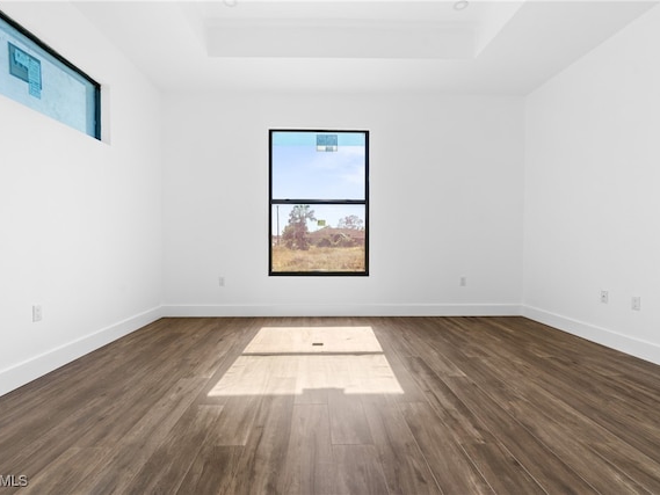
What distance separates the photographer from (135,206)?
3839mm

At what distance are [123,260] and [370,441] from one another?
307cm

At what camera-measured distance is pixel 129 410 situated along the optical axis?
1.94 meters

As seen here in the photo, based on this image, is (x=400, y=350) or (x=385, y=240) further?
(x=385, y=240)

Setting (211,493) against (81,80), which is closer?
(211,493)

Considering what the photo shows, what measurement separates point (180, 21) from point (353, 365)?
3.22 metres

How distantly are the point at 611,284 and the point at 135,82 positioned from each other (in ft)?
16.8

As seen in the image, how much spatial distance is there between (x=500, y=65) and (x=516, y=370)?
3092mm

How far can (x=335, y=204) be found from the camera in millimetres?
4704

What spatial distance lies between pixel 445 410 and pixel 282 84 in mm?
3812

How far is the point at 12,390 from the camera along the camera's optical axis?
220cm

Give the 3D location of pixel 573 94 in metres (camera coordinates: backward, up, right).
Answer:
(-3.87, 1.60, 2.54)

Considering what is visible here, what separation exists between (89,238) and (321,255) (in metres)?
2.59

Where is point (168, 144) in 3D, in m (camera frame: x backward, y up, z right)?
(-4.51, 1.31, -2.05)

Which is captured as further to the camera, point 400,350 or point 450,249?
point 450,249

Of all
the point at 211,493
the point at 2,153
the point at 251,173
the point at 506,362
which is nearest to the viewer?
the point at 211,493

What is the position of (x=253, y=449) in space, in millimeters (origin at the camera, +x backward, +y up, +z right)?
(-1593, -896, -342)

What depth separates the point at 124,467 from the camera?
1.44 m

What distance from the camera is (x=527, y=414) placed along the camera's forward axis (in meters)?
1.97

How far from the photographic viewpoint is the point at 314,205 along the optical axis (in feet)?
15.4

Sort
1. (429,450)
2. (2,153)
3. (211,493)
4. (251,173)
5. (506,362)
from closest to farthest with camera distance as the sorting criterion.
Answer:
(211,493) → (429,450) → (2,153) → (506,362) → (251,173)

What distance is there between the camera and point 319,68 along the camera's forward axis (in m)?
3.87

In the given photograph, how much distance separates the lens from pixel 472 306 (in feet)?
15.4
